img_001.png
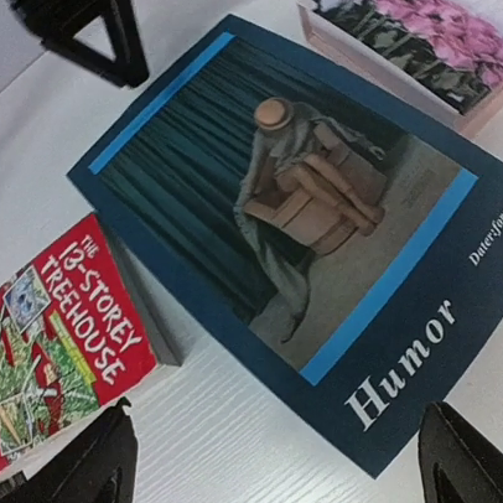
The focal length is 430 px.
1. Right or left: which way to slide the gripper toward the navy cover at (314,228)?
Right.
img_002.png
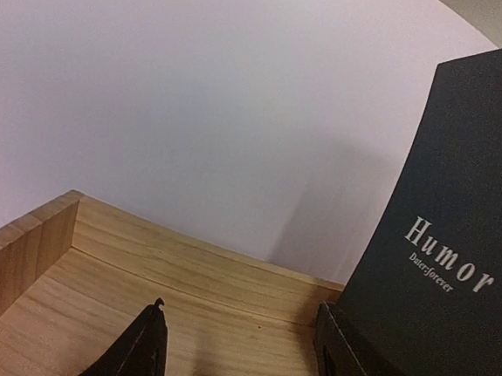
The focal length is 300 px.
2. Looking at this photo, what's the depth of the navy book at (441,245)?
150 mm.
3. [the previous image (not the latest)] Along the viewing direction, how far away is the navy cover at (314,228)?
223 mm.
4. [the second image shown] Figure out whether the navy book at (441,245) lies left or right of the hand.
Right.
